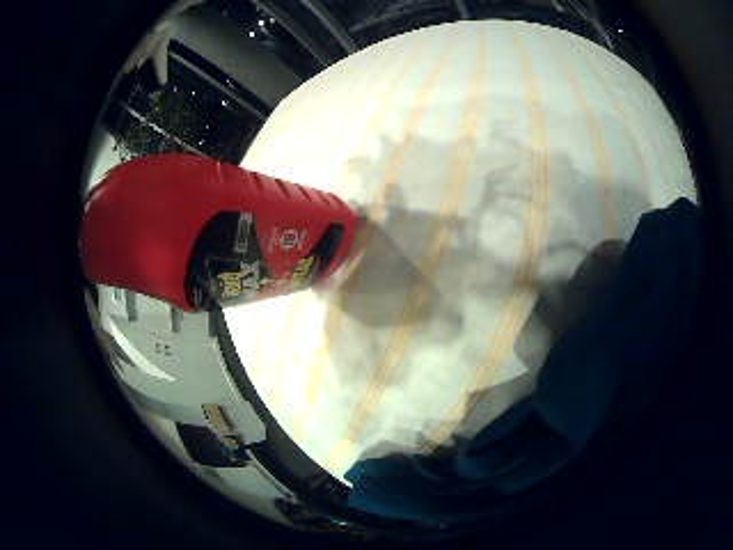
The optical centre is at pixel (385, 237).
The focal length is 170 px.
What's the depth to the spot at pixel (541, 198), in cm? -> 9.8 cm
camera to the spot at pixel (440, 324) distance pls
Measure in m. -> 0.105 m
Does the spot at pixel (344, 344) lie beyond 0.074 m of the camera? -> Yep
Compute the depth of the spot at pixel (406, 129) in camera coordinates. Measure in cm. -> 18.1 cm
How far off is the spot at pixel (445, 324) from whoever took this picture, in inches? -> 4.1 in
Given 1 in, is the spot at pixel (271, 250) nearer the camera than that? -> Nope
